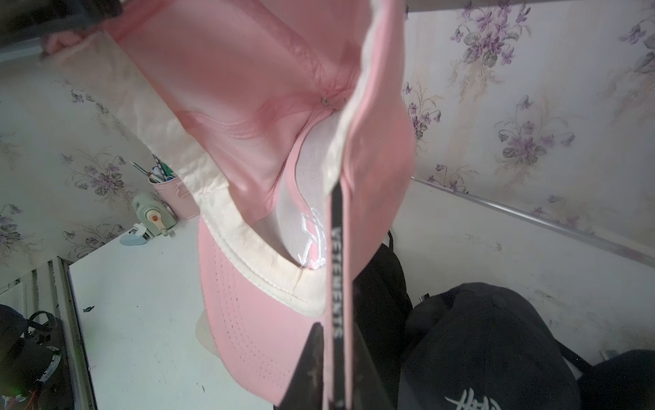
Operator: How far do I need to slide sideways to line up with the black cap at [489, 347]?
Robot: 18 centimetres to the right.
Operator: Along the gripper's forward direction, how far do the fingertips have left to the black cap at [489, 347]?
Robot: 10 centimetres.
